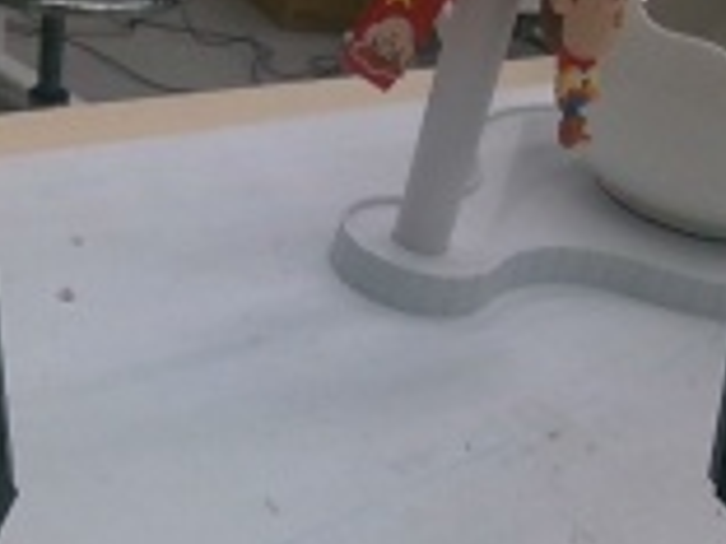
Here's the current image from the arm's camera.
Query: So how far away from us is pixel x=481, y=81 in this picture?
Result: 33.1 cm
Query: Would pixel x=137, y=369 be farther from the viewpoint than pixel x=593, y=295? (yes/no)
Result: no
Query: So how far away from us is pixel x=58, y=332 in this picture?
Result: 28.8 cm
